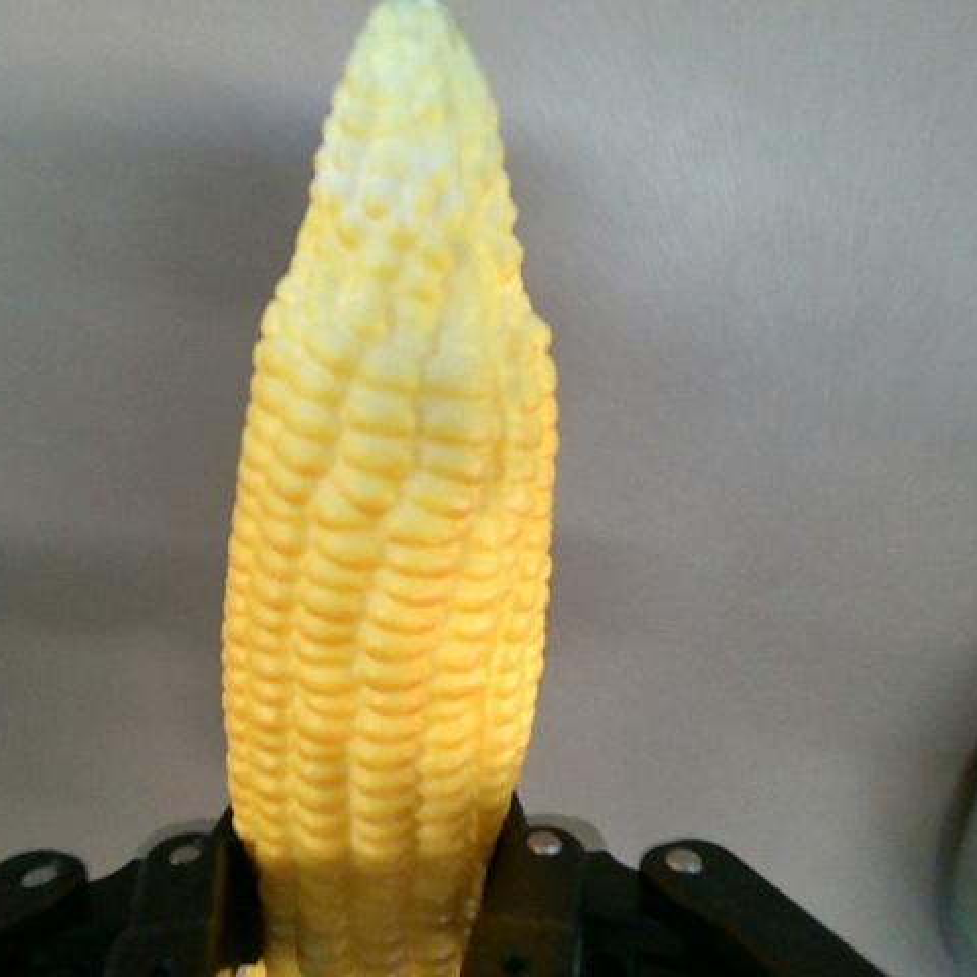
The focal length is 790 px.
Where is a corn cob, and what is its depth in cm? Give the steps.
Pixel: (387, 550)
Opposite edges: (238, 481), (549, 501)
Apparent span = √((549 − 238)² + (501 − 481)²) = 312 px
True span ≈ 4.1 cm
Distance from the camera = focal length × true span / apparent span = 790 × 4.1 / 312 = 10.4 cm
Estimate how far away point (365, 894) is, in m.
0.114
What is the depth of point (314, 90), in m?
0.171
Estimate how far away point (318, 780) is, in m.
0.108
